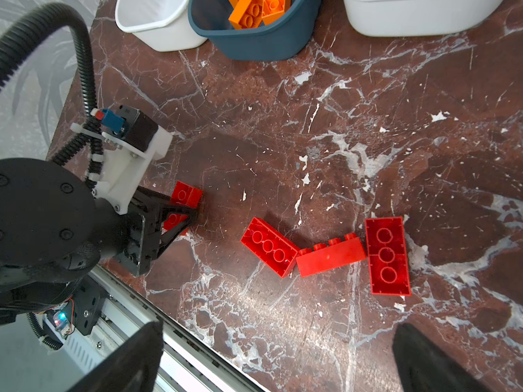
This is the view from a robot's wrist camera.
**Question:** Is it untrue that the red lego near (386, 244) is not right of the orange brick near (245, 18)?
**Answer:** yes

**Question:** If I tell you to grab whichever is farther left in the image, which do you take, the red lego near (386, 244) or the orange brick near (245, 18)?
**Answer:** the orange brick

**Question:** To spot the white tub near (395, 12) near the beginning of an edge-to-edge sweep of the photo, should the sweep begin at the left or right edge?
**Answer:** right

